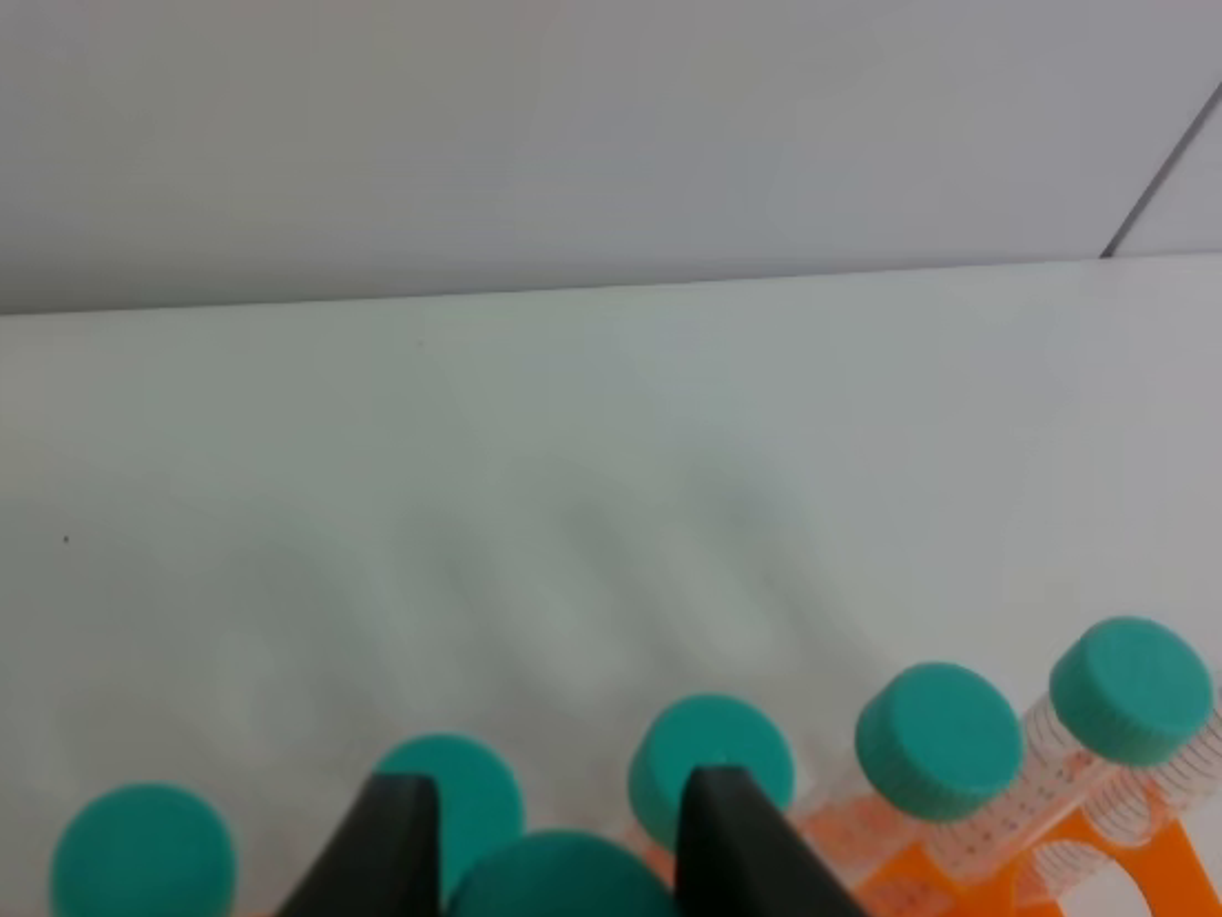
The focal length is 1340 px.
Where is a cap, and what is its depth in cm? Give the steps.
Position in the image: (142, 864)
Endpoints: (52, 881), (233, 881)
Size in pixels = 233 - 52 = 181 px
Actual size: about 1.9 cm
Depth = focal length * actual size / size in pixels = 1340 * 1.9 / 181 = 14.1 cm
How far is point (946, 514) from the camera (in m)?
0.354
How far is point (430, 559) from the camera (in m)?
0.312
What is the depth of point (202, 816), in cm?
15.5
